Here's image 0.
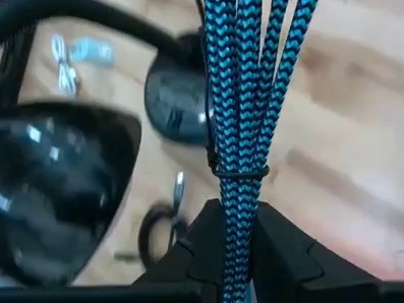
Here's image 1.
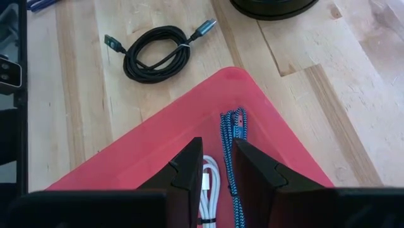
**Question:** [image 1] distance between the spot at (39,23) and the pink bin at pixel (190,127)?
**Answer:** Taking depth into account, the spot at (39,23) and the pink bin at pixel (190,127) are 13.7 inches apart.

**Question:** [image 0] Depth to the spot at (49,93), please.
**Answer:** The spot at (49,93) lies at roughly 24.2 inches from the camera.

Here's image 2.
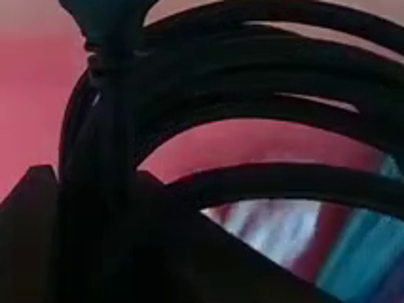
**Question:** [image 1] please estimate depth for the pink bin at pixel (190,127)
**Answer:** The z-distance from the camera to the pink bin at pixel (190,127) is 9.6 inches.

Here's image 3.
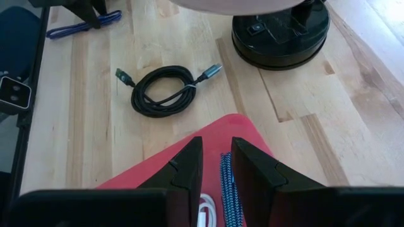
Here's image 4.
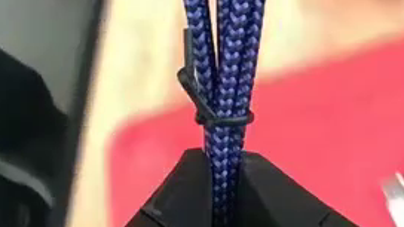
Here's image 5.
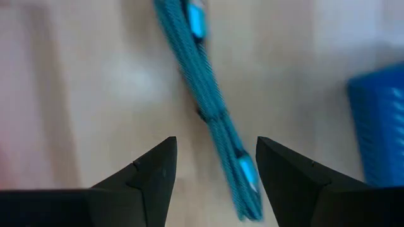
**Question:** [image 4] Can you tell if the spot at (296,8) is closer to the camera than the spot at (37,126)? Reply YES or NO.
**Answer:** YES

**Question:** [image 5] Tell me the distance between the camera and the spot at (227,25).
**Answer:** The depth of the spot at (227,25) is 5.6 inches.

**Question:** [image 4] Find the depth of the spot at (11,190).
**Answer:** In camera coordinates, the spot at (11,190) has a depth of 37.2 inches.

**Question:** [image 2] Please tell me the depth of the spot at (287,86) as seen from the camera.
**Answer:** Measured from the camera, the spot at (287,86) is 4.7 inches away.

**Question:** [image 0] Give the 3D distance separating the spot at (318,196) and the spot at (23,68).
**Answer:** The Euclidean distance from the spot at (318,196) to the spot at (23,68) measures 24.7 inches.

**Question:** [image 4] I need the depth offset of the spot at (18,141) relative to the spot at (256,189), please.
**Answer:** Measured from the camera, the spot at (18,141) sits behind the spot at (256,189) by 35.0 inches.

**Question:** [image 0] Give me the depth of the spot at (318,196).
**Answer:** Seen from the camera, the spot at (318,196) lies at a depth of 11.5 inches.

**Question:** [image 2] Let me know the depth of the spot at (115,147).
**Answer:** The camera sees the spot at (115,147) at a depth of 3.6 inches.

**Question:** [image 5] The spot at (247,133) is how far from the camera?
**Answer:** As far as I can tell, the spot at (247,133) is 6.0 inches from the camera.

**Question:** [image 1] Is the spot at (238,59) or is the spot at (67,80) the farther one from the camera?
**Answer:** As for the spot at (238,59) and the spot at (67,80), the farther away is the spot at (67,80).

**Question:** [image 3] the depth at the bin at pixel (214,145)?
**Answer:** From where the picture was taken, the bin at pixel (214,145) is about 9.7 inches away.

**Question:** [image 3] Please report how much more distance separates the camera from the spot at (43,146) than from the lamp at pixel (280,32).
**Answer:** The difference in camera distance, the spot at (43,146) minus the lamp at pixel (280,32), is 1.6 inches.

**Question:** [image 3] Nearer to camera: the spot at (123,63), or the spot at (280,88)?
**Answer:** Out of the spot at (123,63) and the spot at (280,88), closest to the camera is the spot at (280,88).

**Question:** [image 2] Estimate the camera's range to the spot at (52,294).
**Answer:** The spot at (52,294) appears at a camera distance of 2.8 inches.

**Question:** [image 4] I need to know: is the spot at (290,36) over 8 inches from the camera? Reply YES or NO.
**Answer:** YES

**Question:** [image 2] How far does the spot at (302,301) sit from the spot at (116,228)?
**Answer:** A string stretched from the spot at (116,228) to the spot at (302,301) would measure 1.3 inches.

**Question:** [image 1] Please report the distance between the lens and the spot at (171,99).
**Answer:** The distance from the camera to the spot at (171,99) comes out to 10.3 inches.

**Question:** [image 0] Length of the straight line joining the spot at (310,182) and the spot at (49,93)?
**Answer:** Going straight from the spot at (310,182) to the spot at (49,93) covers 20.1 inches.

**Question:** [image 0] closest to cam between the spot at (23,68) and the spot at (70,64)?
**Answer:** Looking at the spot at (23,68) and the spot at (70,64), what sits nearer the lens is the spot at (70,64).

